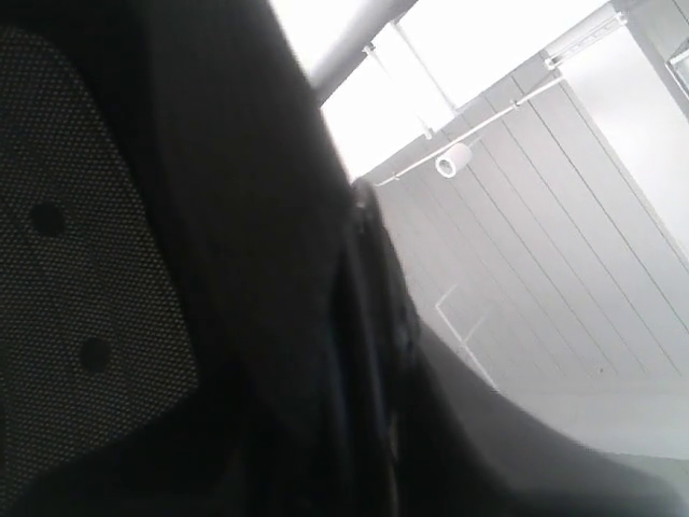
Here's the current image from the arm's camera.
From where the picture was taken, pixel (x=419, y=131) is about 9.2 feet away.
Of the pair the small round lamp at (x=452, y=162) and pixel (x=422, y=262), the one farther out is pixel (x=422, y=262).
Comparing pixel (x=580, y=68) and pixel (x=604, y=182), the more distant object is pixel (x=604, y=182).
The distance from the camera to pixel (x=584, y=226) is 11.4 feet.
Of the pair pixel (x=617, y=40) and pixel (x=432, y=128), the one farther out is pixel (x=432, y=128).
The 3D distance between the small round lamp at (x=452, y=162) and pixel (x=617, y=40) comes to 2.6 feet.
